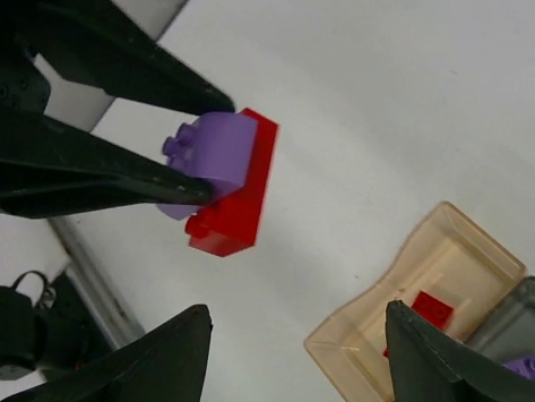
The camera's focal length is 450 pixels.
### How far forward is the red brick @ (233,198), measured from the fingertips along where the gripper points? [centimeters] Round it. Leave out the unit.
6

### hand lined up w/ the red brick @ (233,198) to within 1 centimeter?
No

